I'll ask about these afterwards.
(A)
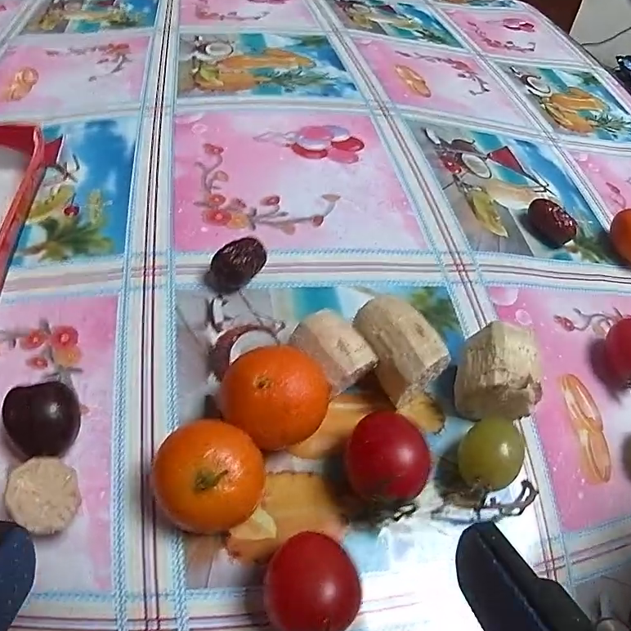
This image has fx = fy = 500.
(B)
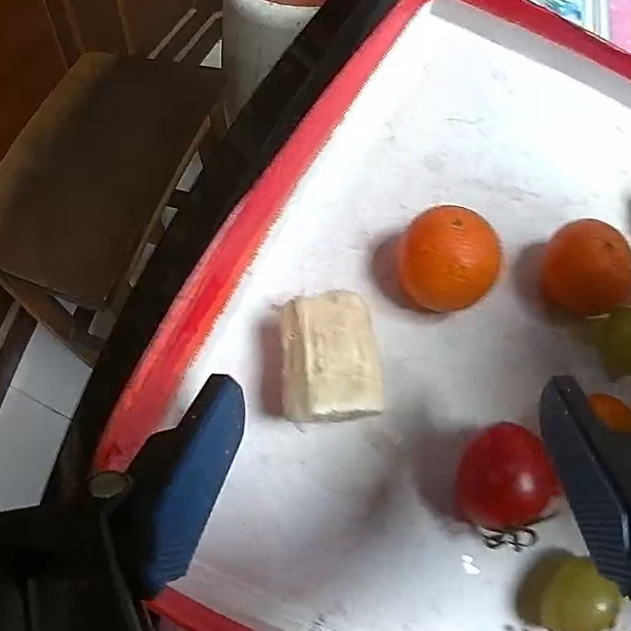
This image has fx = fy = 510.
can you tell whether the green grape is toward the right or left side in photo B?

Right

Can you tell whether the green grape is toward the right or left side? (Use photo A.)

Right

